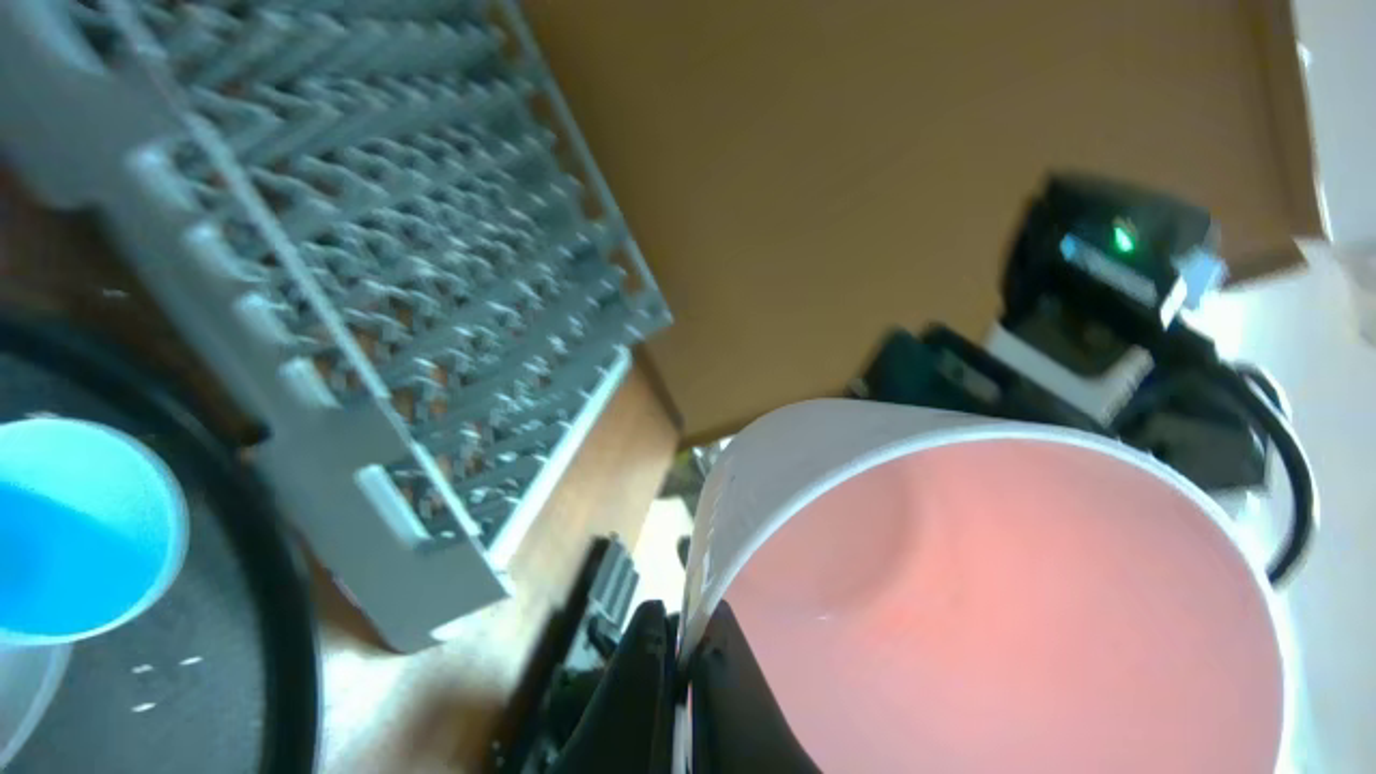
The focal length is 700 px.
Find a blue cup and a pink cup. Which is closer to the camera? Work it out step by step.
Blue cup: at (93, 502), depth ≈ 26.4 cm
Pink cup: at (996, 590), depth ≈ 14.2 cm
Depths: 14.2 < 26.4
Closer: pink cup
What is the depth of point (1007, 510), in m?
0.134
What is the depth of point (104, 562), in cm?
26.2
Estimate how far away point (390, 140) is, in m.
0.598
